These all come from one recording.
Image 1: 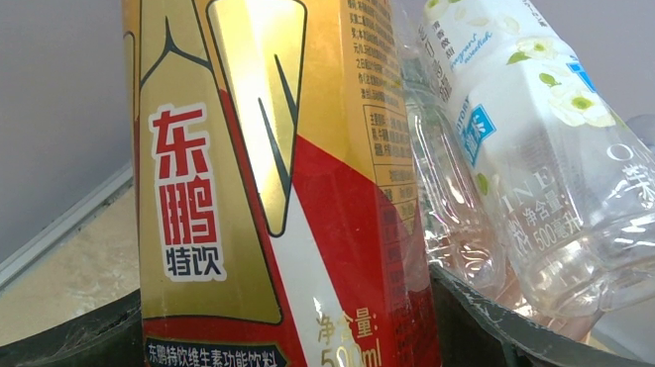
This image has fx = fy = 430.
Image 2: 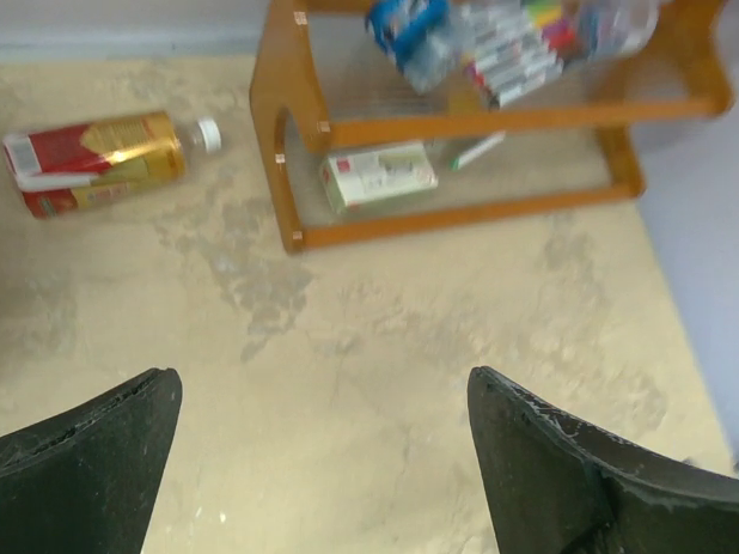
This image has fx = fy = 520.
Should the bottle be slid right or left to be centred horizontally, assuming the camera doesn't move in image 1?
left

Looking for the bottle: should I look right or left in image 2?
left

